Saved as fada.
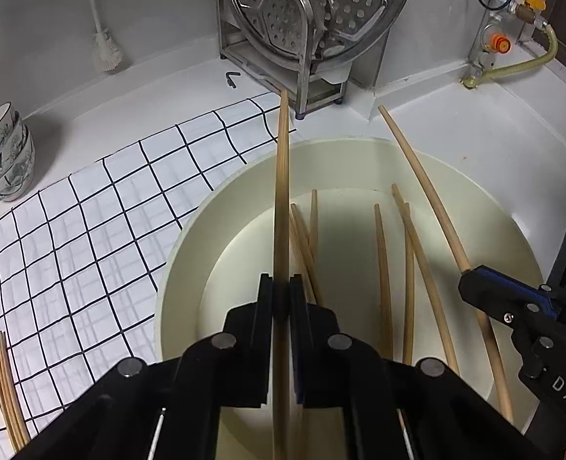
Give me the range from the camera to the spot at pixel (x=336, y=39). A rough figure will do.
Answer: 27 cm
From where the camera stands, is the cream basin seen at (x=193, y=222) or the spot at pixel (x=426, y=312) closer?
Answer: the cream basin seen at (x=193, y=222)
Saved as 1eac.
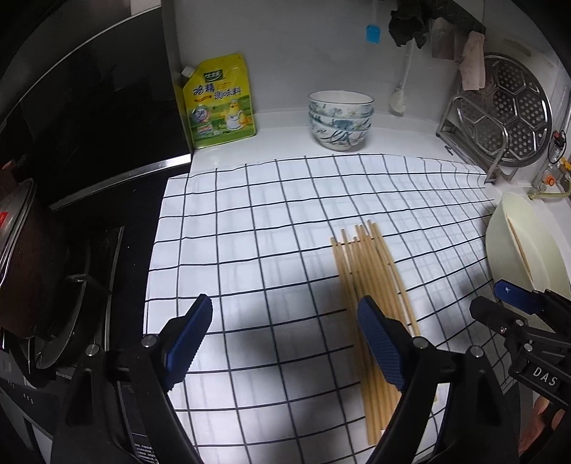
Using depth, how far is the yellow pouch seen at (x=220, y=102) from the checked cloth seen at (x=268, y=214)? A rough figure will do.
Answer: 25 cm
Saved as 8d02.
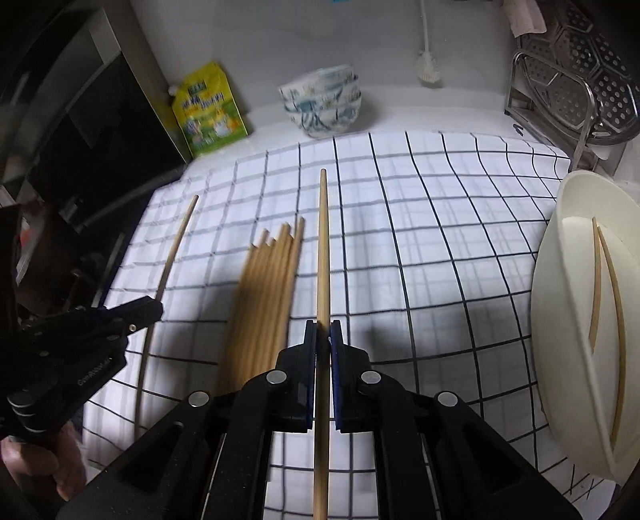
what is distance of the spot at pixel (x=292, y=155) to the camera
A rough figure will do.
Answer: 30 cm
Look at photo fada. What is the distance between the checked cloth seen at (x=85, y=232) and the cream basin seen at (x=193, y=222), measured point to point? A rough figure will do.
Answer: 17 cm
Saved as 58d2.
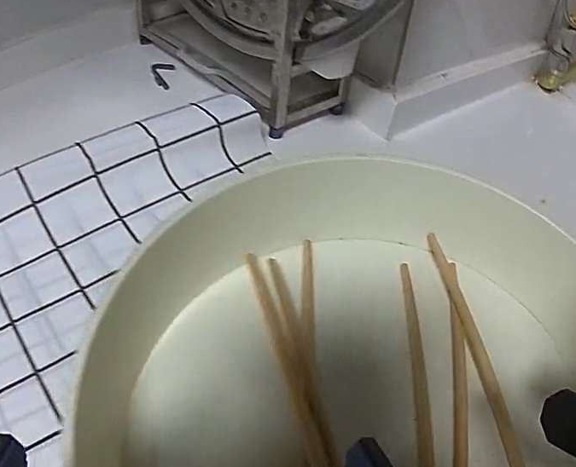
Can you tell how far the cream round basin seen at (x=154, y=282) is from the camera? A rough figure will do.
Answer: 23 cm
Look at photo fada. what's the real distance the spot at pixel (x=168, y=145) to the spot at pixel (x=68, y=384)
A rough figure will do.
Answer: 27 cm
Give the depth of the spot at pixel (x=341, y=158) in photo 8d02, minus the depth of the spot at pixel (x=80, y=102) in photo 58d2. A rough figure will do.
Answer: -15 cm
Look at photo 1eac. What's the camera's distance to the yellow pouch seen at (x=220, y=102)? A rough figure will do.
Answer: 34 cm
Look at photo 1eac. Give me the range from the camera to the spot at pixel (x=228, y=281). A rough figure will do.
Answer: 22 cm
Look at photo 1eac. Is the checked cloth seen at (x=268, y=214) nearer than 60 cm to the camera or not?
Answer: yes
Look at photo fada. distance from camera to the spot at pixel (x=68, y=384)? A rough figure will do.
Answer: 19 cm
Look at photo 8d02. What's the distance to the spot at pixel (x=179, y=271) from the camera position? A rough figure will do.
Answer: 25 cm
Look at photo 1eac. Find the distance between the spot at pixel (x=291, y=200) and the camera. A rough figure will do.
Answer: 29 cm
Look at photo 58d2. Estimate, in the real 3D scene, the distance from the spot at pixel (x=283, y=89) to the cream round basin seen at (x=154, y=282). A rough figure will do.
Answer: 21 cm
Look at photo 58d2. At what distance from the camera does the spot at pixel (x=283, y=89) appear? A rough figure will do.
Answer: 39 cm
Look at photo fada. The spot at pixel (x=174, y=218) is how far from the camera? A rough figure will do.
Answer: 28 cm
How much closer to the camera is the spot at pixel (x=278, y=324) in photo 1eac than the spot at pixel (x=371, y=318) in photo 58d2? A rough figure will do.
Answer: 8 cm
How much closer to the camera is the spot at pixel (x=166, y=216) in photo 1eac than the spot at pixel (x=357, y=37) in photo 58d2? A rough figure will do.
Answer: 6 cm
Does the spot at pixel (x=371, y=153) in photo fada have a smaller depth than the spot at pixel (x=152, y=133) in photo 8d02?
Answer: yes
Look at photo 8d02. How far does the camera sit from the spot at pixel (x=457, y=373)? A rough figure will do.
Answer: 14 cm
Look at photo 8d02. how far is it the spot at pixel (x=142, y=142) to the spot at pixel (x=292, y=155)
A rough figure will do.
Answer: 32 cm
